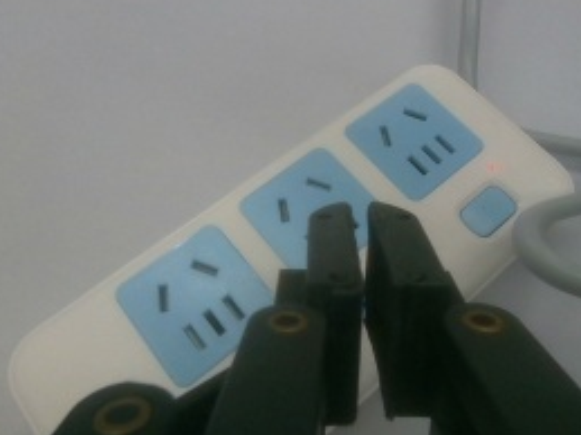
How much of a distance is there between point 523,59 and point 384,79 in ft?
0.208

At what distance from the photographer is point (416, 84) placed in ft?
0.538

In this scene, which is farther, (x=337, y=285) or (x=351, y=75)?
(x=351, y=75)

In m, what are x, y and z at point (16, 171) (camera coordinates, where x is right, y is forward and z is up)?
(-0.100, 0.184, 0.017)

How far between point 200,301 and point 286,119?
3.48 inches

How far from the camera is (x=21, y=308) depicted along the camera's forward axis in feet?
0.538

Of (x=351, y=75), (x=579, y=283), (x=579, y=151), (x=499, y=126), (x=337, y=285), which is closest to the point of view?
(x=337, y=285)

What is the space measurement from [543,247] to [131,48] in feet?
0.580

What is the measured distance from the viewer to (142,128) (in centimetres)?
19.1

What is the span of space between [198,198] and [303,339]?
0.398 feet

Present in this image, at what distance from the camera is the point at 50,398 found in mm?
125

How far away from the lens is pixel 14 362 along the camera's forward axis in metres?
0.128

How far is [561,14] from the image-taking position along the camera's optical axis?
0.216 meters

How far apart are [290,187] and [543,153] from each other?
0.272ft

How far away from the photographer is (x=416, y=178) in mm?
148

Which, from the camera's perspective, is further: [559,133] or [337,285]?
[559,133]

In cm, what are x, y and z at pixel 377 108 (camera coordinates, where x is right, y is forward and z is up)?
(2.9, 15.9, 3.6)

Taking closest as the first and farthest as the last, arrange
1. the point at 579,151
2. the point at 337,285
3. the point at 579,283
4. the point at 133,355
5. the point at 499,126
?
the point at 337,285 < the point at 579,283 < the point at 133,355 < the point at 499,126 < the point at 579,151

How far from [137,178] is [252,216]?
0.061 meters

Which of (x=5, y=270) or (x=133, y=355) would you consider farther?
(x=5, y=270)

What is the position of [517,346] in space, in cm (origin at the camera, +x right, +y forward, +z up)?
(3.0, 6.2, -1.7)

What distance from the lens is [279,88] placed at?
0.199 meters

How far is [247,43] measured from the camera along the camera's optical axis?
0.208 meters
